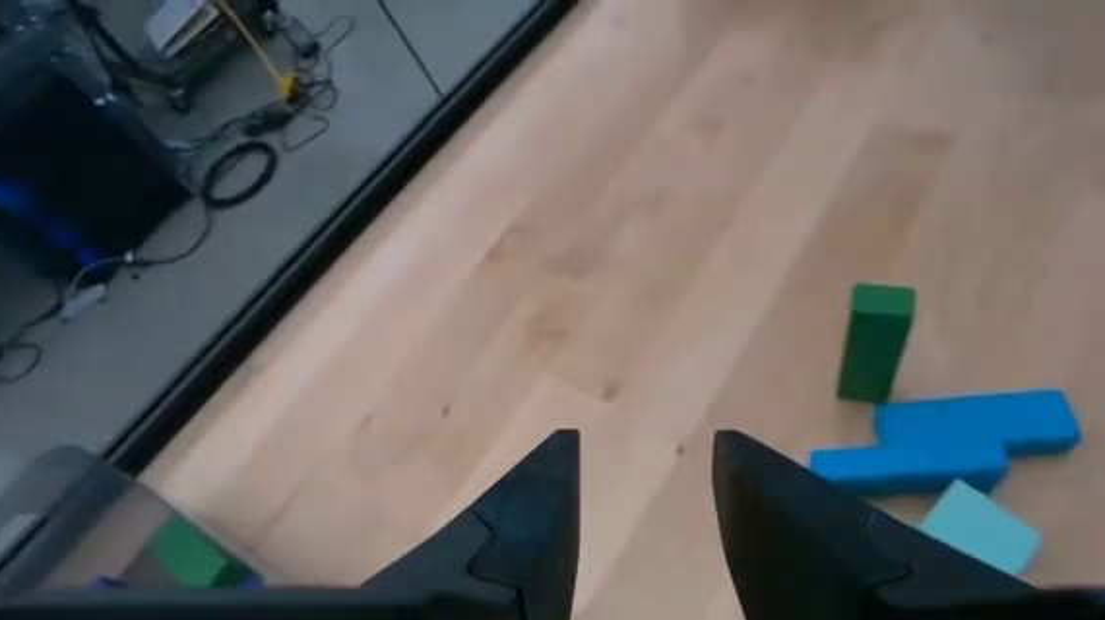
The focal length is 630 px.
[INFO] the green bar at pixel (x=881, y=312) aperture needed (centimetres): 2.4
